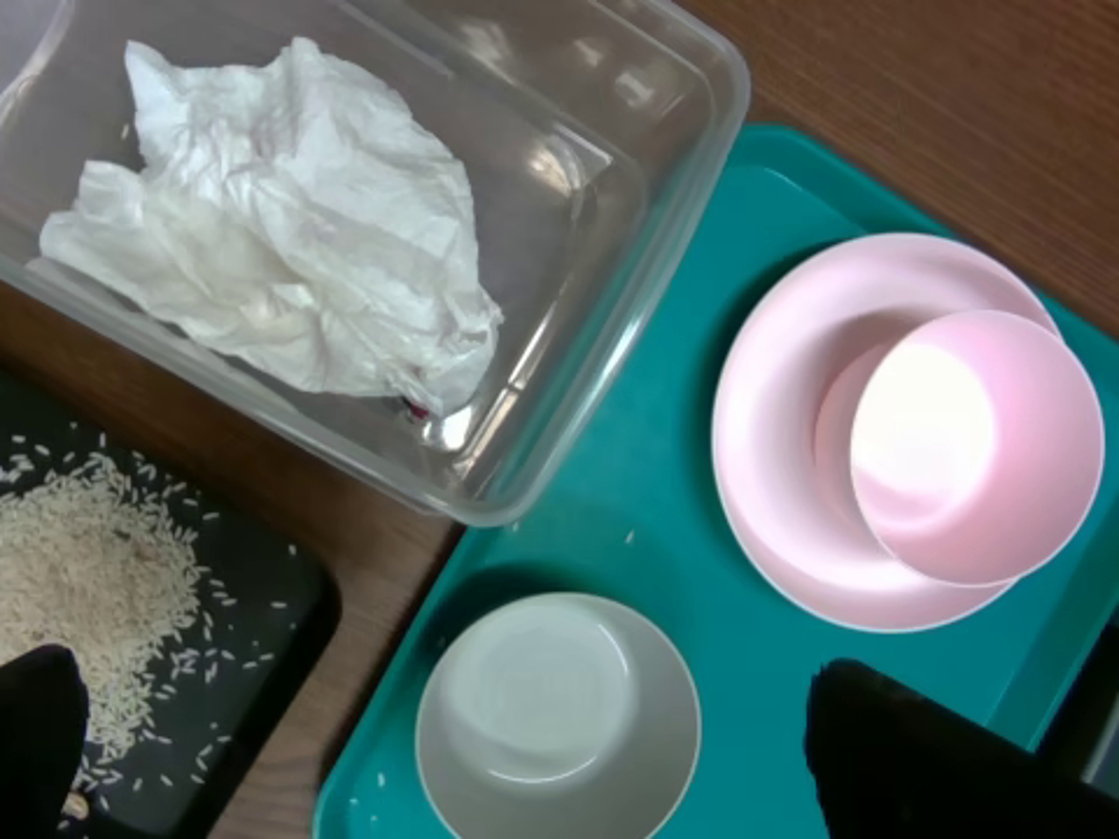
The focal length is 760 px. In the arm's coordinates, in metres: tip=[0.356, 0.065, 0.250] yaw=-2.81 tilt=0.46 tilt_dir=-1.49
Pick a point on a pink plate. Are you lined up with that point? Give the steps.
Pink plate: at (891, 280)
Where the gripper would land: (379, 486)
Offset right in the image ≈ 0.243 m
Offset up in the image ≈ 0.099 m
Image right, in the arm's axes = (cos(yaw), sin(yaw)) = (cos(-2.81), sin(-2.81)) = (-0.946, -0.326)
Image up, in the arm's axes = (-sin(yaw), cos(yaw)) = (0.326, -0.946)
Move = offset right × image right + offset up × image up = 0.243 × (-0.946, -0.326) + 0.099 × (0.326, -0.946) = (-0.198, -0.173) m
New position = tip + move = (0.356, 0.065) + (-0.198, -0.173) = (0.158, -0.108) m
Length of the move = √((-0.198)² + (-0.173)²) = 0.263 m
Lined up (within 0.02 m)? 0.263 ≥ 0.02, so no
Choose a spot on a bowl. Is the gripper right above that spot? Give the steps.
Bowl: at (558, 718)
Where the gripper would land: (379, 486)
Offset right in the image ≈ 0.085 m
Offset up in the image ≈ -0.110 m
Image right, in the arm's axes = (cos(yaw), sin(yaw)) = (cos(-2.81), sin(-2.81)) = (-0.946, -0.326)
Image up, in the arm's axes = (-sin(yaw), cos(yaw)) = (0.326, -0.946)
Move = offset right × image right + offset up × image up = 0.085 × (-0.946, -0.326) + (-0.110) × (0.326, -0.946) = (-0.116, 0.076) m
New position = tip + move = (0.356, 0.065) + (-0.116, 0.076) = (0.240, 0.141) m
Length of the move = √((-0.116)² + 0.076²) = 0.139 m
Lined up (within 0.02 m)? 0.139 ≥ 0.02, so no
